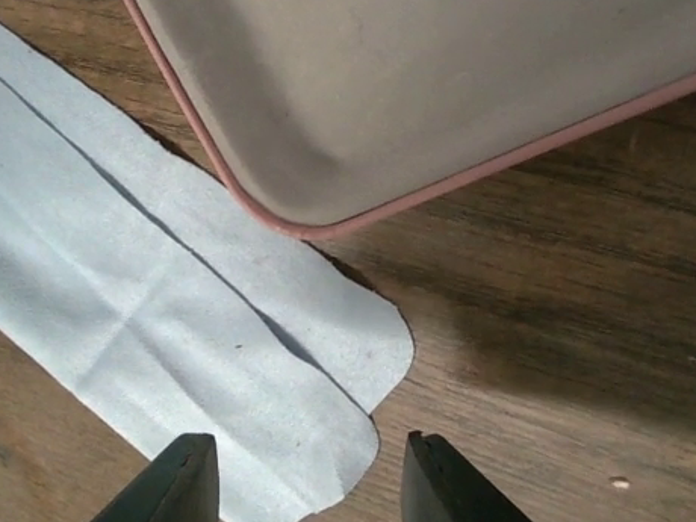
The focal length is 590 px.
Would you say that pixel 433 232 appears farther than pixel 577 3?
Yes

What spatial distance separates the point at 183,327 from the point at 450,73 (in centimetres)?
8.0

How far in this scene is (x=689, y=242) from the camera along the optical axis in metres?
0.087

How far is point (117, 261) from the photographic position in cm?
13.0

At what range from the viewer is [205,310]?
0.126 m

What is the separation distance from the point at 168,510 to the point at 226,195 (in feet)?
0.203

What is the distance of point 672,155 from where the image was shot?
8.4cm

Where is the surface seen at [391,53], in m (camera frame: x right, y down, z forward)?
(0.006, -0.031, 0.088)

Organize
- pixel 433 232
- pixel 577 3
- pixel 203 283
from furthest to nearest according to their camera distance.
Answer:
pixel 203 283 > pixel 433 232 > pixel 577 3

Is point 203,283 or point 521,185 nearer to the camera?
point 521,185

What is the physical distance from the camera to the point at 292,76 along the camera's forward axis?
0.312 ft

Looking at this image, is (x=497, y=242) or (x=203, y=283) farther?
(x=203, y=283)

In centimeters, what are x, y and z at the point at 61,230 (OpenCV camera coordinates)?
(-6.7, -0.7, 13.3)

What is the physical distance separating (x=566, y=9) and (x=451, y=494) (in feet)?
0.208

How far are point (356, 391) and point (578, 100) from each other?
2.76 inches

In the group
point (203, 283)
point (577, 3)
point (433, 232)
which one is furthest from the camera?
point (203, 283)

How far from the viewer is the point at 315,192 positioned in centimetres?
9.4

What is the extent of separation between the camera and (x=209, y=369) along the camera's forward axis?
13.3 centimetres

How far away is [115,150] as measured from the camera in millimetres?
118

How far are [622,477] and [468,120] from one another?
0.069 metres

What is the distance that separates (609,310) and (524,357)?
0.053 ft

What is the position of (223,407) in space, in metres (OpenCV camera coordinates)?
(-0.029, 0.034, 0.135)

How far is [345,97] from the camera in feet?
0.307
